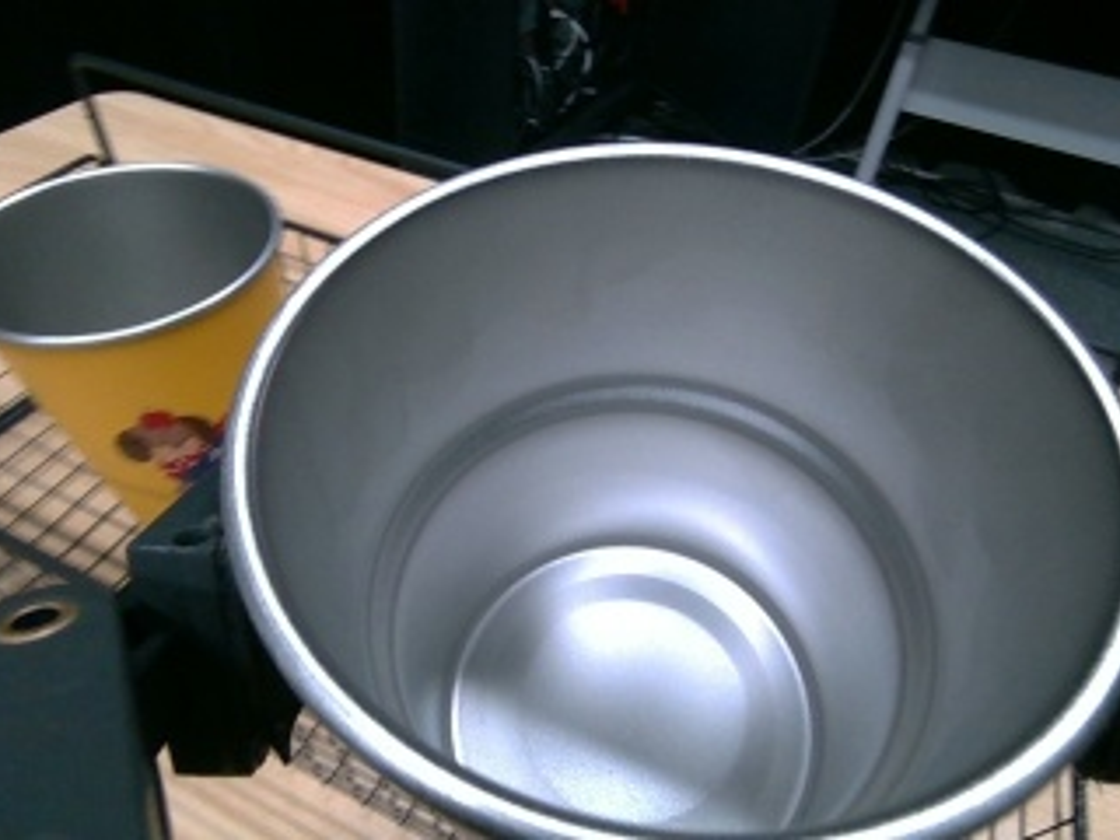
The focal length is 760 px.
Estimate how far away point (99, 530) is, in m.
0.273
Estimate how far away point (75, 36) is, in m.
1.097
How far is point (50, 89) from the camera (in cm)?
109.5
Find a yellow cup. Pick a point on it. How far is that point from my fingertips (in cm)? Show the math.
Where the fingertips would meet: at (643, 464), depth: about 11.2 cm
Yellow cup: at (113, 274), depth: about 24.3 cm
Forward = object depth - fingertip depth = 24.3 - 11.2 = 13.1 cm
Right of the fingertips: about -16.0 cm
Down from the fingertips: about -5.3 cm
Distance = sqrt(forward^2 + right^2 + down^2) = sqrt(13.1^2 + (-16.0)^2 + (-5.3)^2) = 21.3 cm
